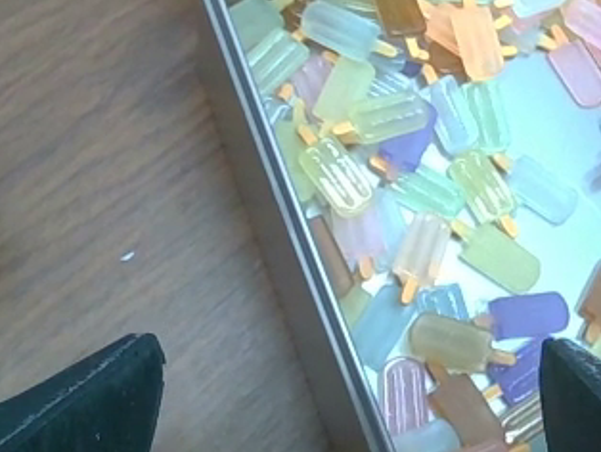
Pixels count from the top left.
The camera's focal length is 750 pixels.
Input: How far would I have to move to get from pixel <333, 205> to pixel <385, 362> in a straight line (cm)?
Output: 5.4
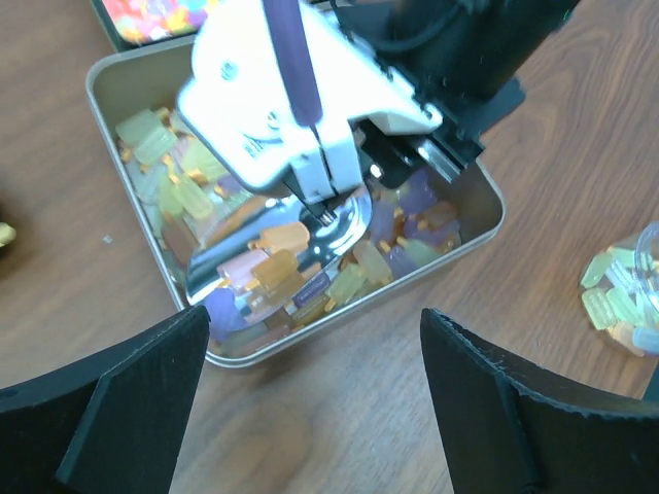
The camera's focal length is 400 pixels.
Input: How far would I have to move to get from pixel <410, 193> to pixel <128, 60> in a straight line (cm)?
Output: 18.6
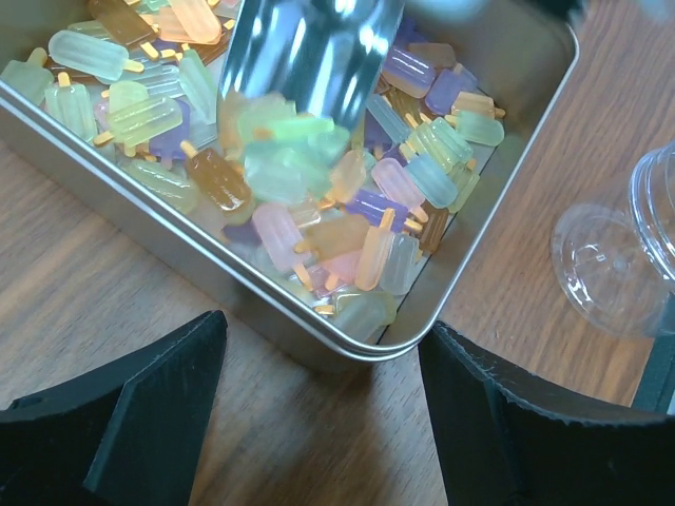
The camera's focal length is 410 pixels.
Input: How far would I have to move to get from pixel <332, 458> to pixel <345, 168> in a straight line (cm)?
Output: 11.8
